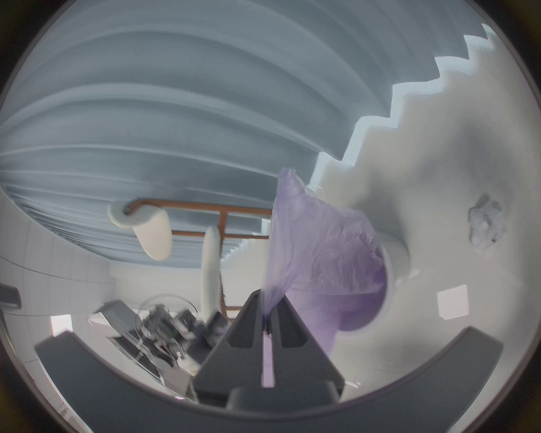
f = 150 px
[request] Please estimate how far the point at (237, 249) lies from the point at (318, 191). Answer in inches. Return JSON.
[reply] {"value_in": 50.2}
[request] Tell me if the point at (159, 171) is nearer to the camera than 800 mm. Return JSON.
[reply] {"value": true}
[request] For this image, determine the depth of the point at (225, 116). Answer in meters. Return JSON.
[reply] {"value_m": 0.397}
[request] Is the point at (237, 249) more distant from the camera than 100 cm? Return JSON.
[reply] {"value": true}
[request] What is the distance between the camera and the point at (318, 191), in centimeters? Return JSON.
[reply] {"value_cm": 63.2}
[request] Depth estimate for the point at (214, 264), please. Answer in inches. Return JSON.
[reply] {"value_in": 15.6}
